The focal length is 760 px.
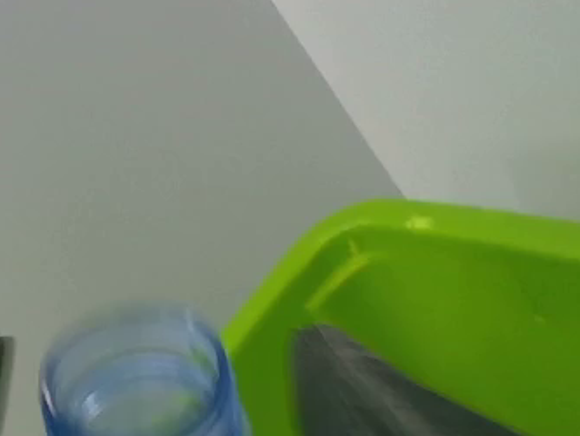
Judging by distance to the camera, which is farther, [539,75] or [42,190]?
[42,190]

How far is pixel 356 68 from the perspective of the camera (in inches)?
19.82

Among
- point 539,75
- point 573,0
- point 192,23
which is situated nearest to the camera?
point 573,0

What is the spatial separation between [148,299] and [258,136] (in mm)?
134

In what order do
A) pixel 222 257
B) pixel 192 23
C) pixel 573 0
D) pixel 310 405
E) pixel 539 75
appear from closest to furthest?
1. pixel 310 405
2. pixel 573 0
3. pixel 539 75
4. pixel 192 23
5. pixel 222 257

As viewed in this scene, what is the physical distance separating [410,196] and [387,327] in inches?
6.50

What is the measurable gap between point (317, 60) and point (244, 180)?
9.5cm

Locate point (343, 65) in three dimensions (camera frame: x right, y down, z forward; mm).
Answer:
(33, -99, 510)

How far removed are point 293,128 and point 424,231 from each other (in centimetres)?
19.1

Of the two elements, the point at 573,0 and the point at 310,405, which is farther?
the point at 573,0

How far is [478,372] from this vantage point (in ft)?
1.373

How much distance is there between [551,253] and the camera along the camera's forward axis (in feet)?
1.047

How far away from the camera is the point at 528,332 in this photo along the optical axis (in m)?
0.365

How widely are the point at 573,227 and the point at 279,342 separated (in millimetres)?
154

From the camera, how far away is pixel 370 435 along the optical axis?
101 mm

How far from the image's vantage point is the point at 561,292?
329 mm

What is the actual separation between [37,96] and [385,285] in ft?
0.744

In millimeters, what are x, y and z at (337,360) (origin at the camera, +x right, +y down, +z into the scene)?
(7, 22, 121)

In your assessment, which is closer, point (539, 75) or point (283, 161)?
point (539, 75)

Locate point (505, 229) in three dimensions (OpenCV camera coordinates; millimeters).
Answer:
(90, 5, 344)

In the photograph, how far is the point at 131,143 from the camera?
18.65 inches

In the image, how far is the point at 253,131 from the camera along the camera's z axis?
52.2 cm

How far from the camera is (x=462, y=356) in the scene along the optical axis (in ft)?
1.374
